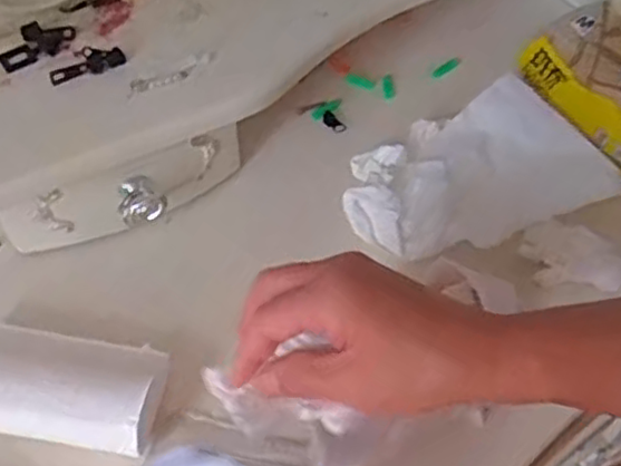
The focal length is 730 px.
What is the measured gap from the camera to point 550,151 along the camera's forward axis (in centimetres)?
54.7

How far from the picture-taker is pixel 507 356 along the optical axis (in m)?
0.303

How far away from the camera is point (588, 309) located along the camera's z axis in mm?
323

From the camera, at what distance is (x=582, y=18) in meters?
0.574

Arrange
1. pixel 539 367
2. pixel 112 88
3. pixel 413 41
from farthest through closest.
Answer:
1. pixel 413 41
2. pixel 112 88
3. pixel 539 367

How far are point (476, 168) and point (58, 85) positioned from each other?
11.70 inches

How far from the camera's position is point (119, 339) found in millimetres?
469

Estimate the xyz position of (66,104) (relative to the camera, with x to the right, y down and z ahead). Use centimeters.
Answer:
(-15.8, -8.3, 47.4)

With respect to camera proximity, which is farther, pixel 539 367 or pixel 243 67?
pixel 243 67

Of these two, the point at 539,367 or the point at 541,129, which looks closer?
the point at 539,367

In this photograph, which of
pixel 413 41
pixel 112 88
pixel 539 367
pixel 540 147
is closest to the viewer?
pixel 539 367

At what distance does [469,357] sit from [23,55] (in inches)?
14.32

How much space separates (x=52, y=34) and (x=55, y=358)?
0.750 feet

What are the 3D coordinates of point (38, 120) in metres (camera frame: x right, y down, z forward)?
(-0.173, -0.071, 0.467)

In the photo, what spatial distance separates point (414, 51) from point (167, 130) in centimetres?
24.3

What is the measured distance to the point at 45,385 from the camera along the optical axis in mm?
409

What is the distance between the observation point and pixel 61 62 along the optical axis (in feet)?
1.599

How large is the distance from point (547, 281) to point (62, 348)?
314 mm

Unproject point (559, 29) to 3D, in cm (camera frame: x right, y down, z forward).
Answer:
(19.2, -15.7, 57.5)

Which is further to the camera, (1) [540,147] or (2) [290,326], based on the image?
(1) [540,147]

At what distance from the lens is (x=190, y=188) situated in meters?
0.530

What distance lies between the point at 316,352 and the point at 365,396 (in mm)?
34

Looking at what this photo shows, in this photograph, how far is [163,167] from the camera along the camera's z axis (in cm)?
50.0
